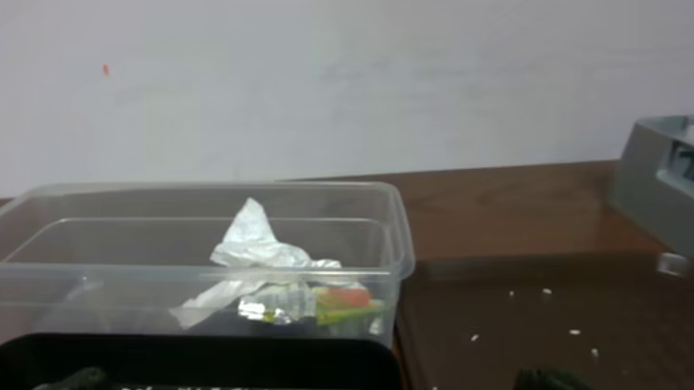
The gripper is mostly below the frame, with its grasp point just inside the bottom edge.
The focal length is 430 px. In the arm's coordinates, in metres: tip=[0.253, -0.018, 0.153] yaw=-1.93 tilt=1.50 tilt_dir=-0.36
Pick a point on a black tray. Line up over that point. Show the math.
Black tray: at (343, 373)
Going straight down, the gripper lands: below the picture
Offset right in the picture ~ 0.019 m
Offset up in the picture ~ 0.138 m
Picture right, in the arm's axes = (cos(yaw), sin(yaw)) = (cos(-1.93), sin(-1.93)) = (-0.352, -0.936)
Picture up, in the arm's axes = (-sin(yaw), cos(yaw)) = (0.936, -0.352)
Move = offset right * picture right + offset up * picture up = 0.019 * (-0.352, -0.936) + 0.138 * (0.936, -0.352) = (0.122, -0.066) m
Goal = tip + move = (0.253, -0.018) + (0.122, -0.066) = (0.375, -0.084) m
Distance to move = sqrt(0.122**2 + (-0.066)**2) = 0.139 m
Lined up to begin with (within 0.02 m)? 0.139 >= 0.02, so no
